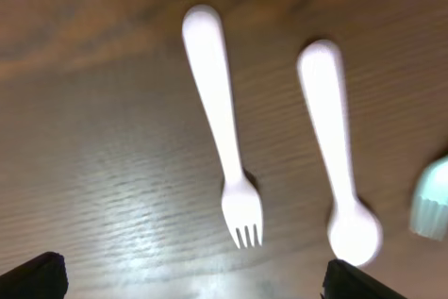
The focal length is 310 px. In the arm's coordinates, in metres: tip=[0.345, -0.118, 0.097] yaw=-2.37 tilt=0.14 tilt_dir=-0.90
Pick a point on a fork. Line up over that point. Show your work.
Fork: at (202, 27)
Spot straight below the gripper: (190, 170)
Error right in the image ≈ 0.006 m
Error up in the image ≈ 0.088 m
Image right, in the arm's axes = (cos(yaw), sin(yaw)) = (cos(-2.37), sin(-2.37)) = (-0.717, -0.697)
Image up, in the arm's axes = (-sin(yaw), cos(yaw)) = (0.697, -0.717)
Move = error right × image right + error up × image up = 0.006 × (-0.717, -0.697) + 0.088 × (0.697, -0.717) = (0.057, -0.067) m
Goal = tip + move = (0.345, -0.118) + (0.057, -0.067) = (0.402, -0.185) m
Distance to move = √(0.057² + (-0.067)²) = 0.088 m
Lined up already (within 0.02 m)? 0.088 ≥ 0.02, so no
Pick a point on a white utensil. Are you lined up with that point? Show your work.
White utensil: at (356, 229)
Spot straight below the gripper: (190, 170)
Error right in the image ≈ 0.115 m
Error up in the image ≈ -0.039 m
Image right, in the arm's axes = (cos(yaw), sin(yaw)) = (cos(-2.37), sin(-2.37)) = (-0.717, -0.697)
Image up, in the arm's axes = (-sin(yaw), cos(yaw)) = (0.697, -0.717)
Move = error right × image right + error up × image up = 0.115 × (-0.717, -0.697) + (-0.039) × (0.697, -0.717) = (-0.110, -0.052) m
Goal = tip + move = (0.345, -0.118) + (-0.110, -0.052) = (0.235, -0.170) m
Distance to move = √((-0.110)² + (-0.052)²) = 0.122 m
Lined up (within 0.02 m)? 0.122 ≥ 0.02, so no
